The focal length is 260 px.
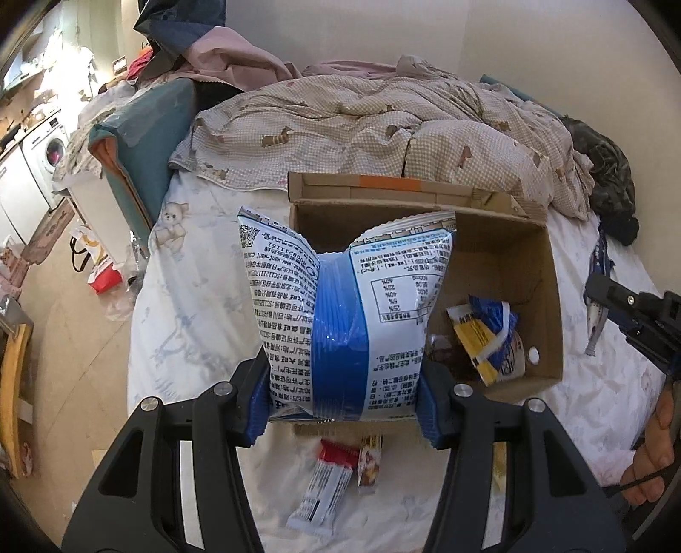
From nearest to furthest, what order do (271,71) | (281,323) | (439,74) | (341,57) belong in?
(281,323) → (271,71) → (439,74) → (341,57)

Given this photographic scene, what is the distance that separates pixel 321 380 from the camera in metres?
0.080

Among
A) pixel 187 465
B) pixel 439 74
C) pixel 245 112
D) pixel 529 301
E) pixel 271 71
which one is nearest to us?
pixel 187 465

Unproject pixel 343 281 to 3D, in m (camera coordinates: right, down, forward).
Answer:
(0.001, 0.003, 0.092)

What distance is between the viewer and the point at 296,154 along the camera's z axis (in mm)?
509

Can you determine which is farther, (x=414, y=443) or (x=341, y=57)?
(x=341, y=57)

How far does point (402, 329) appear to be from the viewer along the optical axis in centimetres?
8.1

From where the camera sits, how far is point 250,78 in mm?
692

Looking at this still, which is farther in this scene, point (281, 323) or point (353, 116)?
point (353, 116)

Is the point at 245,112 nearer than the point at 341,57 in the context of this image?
Yes

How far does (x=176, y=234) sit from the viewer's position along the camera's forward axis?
0.384 meters

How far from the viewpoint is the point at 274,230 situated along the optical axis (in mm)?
98

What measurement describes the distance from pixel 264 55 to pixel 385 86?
505mm

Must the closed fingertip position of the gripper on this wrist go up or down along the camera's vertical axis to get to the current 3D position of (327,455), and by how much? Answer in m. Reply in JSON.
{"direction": "down", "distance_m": 0.142}

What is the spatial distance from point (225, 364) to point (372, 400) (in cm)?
24.2

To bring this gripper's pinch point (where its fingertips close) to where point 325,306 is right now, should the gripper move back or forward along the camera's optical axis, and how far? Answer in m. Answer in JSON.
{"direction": "back", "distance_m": 0.044}

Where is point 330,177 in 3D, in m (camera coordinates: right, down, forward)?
(-0.018, -0.140, 0.368)

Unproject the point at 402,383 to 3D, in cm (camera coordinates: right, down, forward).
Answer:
(2.1, 3.8, 8.2)

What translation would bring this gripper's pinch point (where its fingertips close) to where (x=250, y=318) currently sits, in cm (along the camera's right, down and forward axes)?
(-11.3, 2.2, 17.8)

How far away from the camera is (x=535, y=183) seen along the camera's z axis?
394 mm

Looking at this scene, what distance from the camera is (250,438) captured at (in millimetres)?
60

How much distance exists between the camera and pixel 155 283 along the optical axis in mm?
326

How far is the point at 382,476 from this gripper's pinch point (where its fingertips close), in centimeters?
19.2

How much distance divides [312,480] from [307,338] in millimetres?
209

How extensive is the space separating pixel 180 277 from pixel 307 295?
331 mm

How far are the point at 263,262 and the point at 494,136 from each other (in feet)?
1.739
